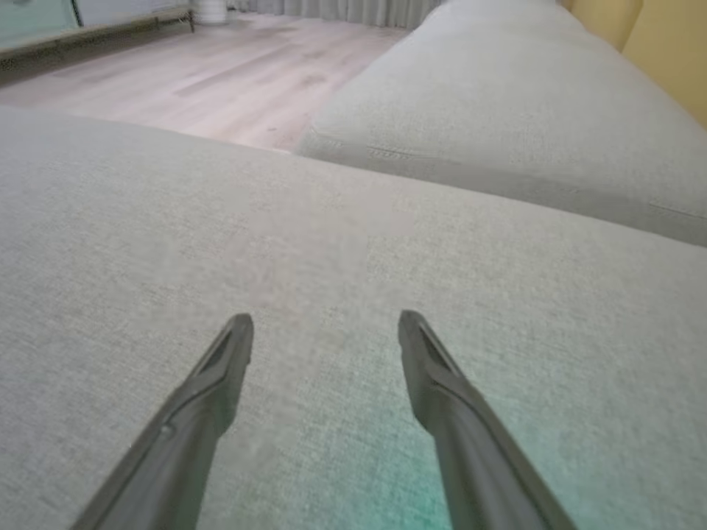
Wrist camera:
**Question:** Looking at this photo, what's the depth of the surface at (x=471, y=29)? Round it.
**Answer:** ~87 centimeters

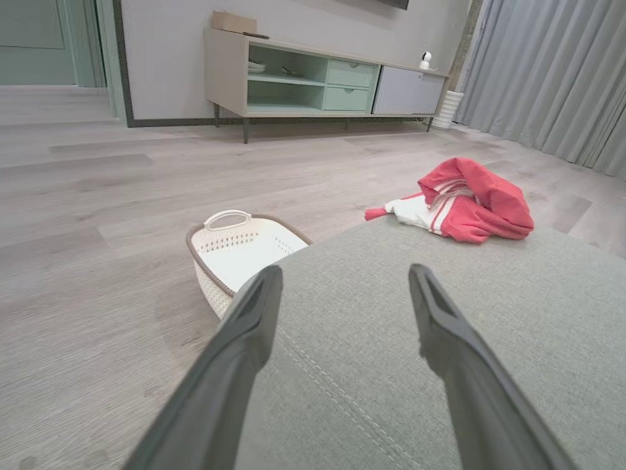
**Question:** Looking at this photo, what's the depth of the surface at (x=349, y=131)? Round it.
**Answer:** ~244 centimeters

